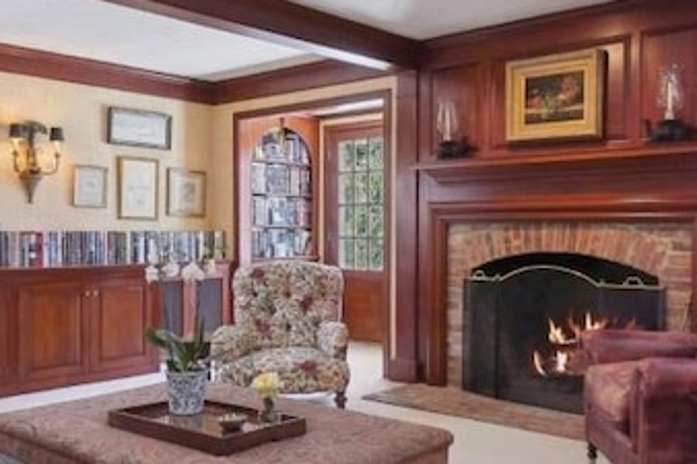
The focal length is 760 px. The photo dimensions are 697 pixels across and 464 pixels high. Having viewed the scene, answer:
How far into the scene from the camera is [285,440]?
2.47m

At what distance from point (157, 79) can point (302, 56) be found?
4.47 feet

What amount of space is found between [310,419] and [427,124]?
10.2 feet

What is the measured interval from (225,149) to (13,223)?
1.93 m

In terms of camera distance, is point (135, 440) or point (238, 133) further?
point (238, 133)

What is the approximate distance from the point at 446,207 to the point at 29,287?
2.87 metres

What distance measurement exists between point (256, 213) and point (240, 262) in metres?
0.65

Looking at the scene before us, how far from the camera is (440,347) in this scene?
5.29m

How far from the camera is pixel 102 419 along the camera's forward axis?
8.98 ft

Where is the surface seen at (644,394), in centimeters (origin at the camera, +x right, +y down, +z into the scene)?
(107, 59, 271)

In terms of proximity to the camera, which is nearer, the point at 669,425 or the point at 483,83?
the point at 669,425

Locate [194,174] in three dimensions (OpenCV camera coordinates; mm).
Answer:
(-1370, -520, 6787)

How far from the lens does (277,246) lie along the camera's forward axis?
24.6ft

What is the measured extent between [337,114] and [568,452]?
462 centimetres

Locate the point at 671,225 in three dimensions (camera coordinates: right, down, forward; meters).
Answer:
(1.84, -0.04, 4.26)

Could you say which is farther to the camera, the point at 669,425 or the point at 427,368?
the point at 427,368

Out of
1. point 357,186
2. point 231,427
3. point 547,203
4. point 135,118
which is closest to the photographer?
point 231,427

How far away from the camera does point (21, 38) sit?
206 inches

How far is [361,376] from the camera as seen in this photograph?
5.77m

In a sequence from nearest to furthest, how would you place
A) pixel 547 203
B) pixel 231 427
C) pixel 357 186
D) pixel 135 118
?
pixel 231 427 → pixel 547 203 → pixel 135 118 → pixel 357 186

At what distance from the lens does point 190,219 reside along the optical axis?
22.2ft

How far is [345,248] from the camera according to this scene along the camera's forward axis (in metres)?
7.71

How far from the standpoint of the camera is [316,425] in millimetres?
2636
